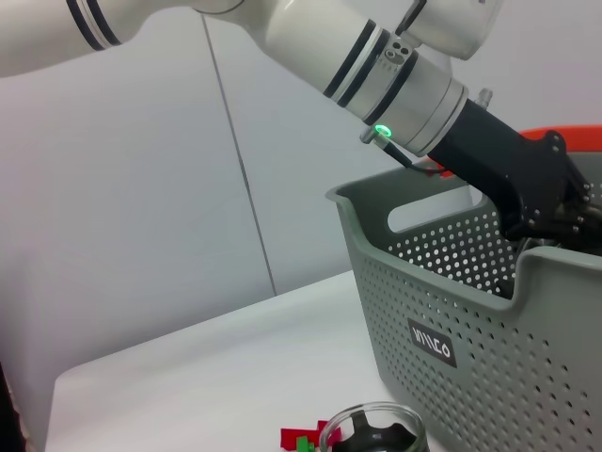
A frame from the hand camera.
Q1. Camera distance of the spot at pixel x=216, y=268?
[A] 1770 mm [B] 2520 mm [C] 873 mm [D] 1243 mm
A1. C

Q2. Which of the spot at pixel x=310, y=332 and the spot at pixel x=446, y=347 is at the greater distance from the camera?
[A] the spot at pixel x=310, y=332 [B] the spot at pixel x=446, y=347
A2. A

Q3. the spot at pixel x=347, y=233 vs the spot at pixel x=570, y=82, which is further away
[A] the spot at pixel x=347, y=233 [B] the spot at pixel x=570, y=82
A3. B

